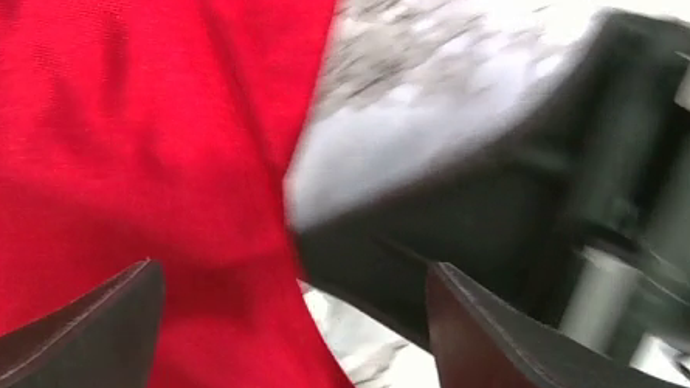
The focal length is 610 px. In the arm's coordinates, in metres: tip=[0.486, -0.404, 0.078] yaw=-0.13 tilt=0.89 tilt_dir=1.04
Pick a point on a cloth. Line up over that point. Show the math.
Cloth: pixel (75, 14)
Going straight down, the gripper lands at: (227, 247)
Error right in the picture: about -0.044 m
Error up in the picture: about 0.070 m
Picture right, in the arm's axes = (cos(yaw), sin(yaw)) = (cos(-0.13), sin(-0.13)) = (0.992, -0.130)
Picture up, in the arm's axes = (-sin(yaw), cos(yaw)) = (0.130, 0.992)
Move = error right * picture right + error up * picture up = -0.044 * (0.992, -0.130) + 0.070 * (0.130, 0.992) = (-0.035, 0.075) m
Target = tip + move = (0.486, -0.404) + (-0.035, 0.075) = (0.451, -0.329) m
Length of the move = sqrt((-0.035)^2 + 0.075^2) = 0.083 m
Lined up before moving (within 0.02 m)? 0.083 >= 0.02, so no
